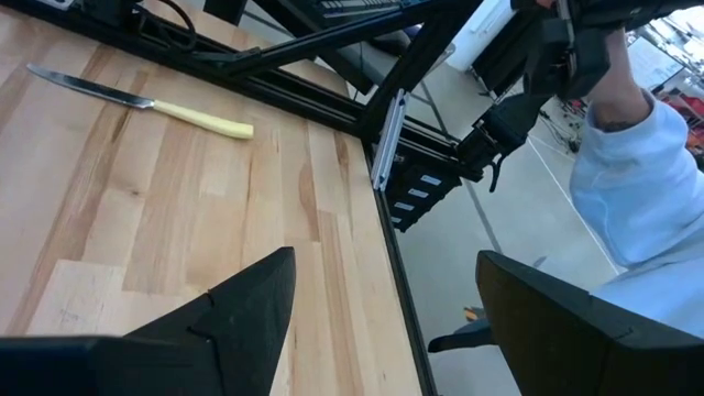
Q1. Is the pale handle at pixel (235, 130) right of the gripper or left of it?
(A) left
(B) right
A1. A

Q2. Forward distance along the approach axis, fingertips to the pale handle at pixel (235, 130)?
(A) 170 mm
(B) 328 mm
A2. B

